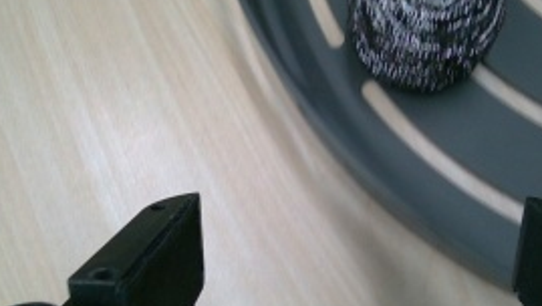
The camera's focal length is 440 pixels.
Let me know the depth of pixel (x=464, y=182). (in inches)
Close to 6.7 inches.
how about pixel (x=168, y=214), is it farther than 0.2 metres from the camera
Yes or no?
No.
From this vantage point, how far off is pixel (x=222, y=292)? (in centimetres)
Close to 18.2 centimetres.
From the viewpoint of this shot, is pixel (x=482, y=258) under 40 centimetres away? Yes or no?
Yes.
